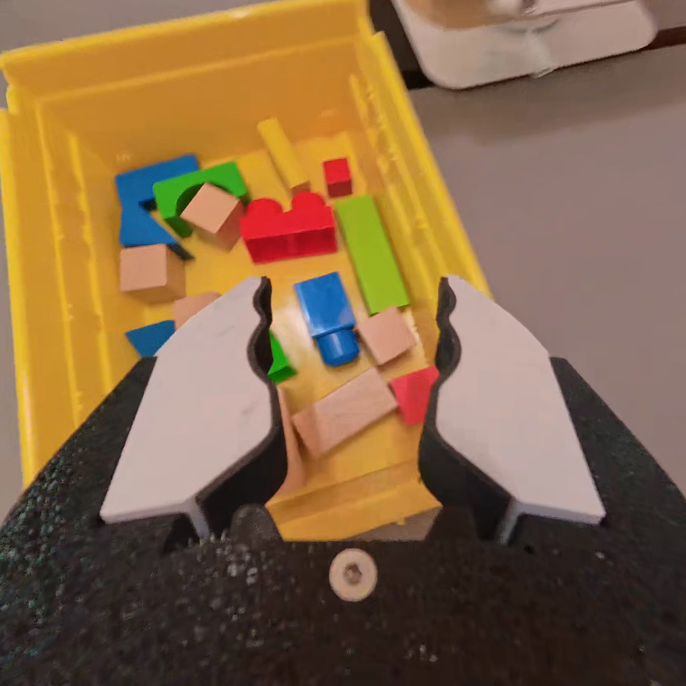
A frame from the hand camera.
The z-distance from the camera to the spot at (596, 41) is thirteen inches.
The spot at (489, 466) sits three inches from the camera.
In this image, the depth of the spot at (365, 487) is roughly nine inches.
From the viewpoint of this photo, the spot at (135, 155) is eleven inches away.
